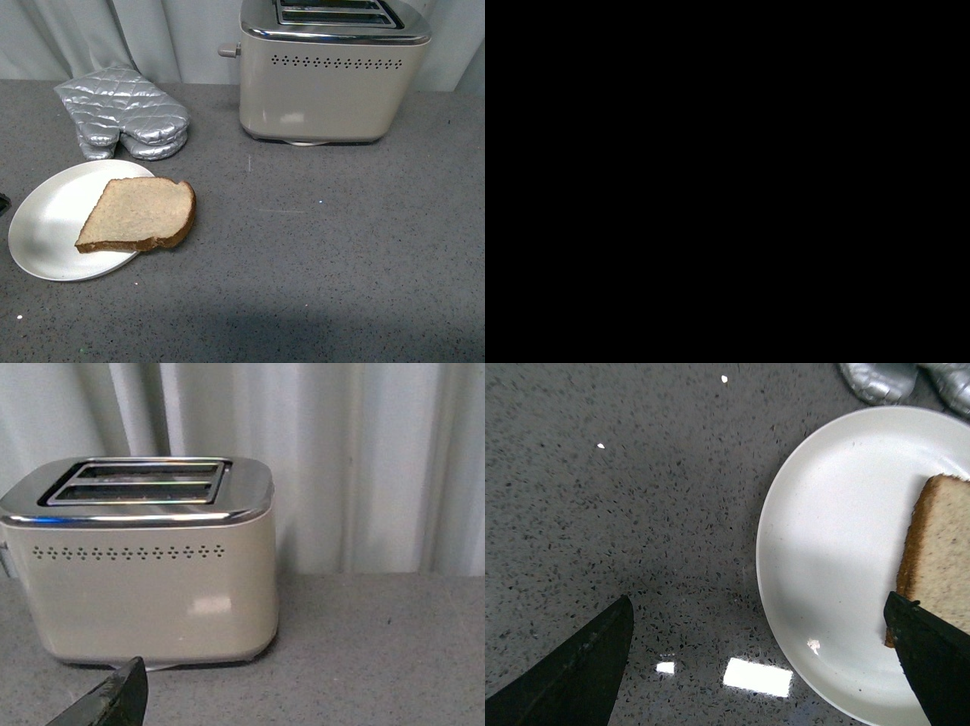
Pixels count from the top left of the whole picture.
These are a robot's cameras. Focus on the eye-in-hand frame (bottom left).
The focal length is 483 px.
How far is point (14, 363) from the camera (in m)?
0.518
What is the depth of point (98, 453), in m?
0.595
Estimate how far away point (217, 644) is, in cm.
48.3
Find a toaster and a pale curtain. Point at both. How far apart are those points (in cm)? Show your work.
Toaster: at (143, 564), depth ≈ 42.9 cm
Pale curtain: at (430, 411), depth ≈ 55.2 cm
Gap in the image plane ≈ 33.9 cm
Depth gap = 55.2 - 42.9 = 12.3 cm
Straight-line distance = √(gap in the image plane² + depth gap²) = √(33.9² + 12.3²) = 36.1 cm
